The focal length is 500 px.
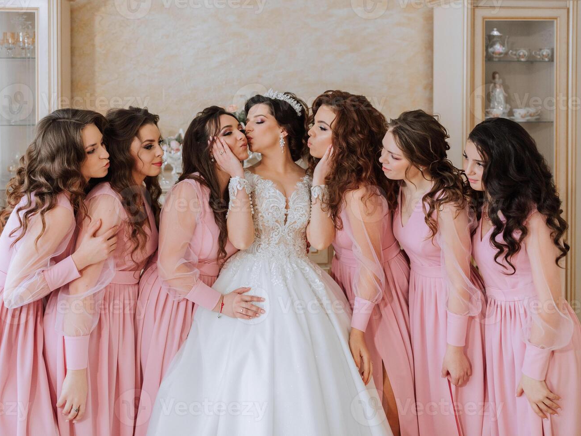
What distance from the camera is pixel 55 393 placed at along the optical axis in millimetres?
1675

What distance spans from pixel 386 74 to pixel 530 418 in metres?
2.55

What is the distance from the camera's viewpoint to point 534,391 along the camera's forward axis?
1.61m

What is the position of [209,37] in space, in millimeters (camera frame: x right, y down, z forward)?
(-563, -1246, 3430)

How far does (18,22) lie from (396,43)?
248 centimetres

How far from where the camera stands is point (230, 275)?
6.17 ft

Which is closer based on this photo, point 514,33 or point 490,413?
point 490,413

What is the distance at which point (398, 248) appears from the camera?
6.68 ft

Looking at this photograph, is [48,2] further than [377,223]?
Yes

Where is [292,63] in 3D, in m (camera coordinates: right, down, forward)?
(0.01, -1.08, 3.49)

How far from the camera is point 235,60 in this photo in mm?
3455

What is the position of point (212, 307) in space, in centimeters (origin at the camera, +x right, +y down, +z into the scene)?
(-28, 32, 177)

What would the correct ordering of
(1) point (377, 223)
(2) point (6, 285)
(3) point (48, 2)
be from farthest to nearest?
(3) point (48, 2) → (1) point (377, 223) → (2) point (6, 285)

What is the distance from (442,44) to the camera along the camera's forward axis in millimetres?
3343

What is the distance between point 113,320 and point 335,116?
3.66 ft

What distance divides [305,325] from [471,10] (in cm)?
240

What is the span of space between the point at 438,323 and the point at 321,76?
7.16ft

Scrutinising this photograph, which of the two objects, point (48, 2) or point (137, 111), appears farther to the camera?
point (48, 2)

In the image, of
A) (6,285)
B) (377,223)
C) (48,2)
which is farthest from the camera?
(48,2)

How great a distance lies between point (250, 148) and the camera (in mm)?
2044

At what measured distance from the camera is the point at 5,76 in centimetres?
300

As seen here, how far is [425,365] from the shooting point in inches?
74.1

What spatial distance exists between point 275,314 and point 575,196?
97.1 inches
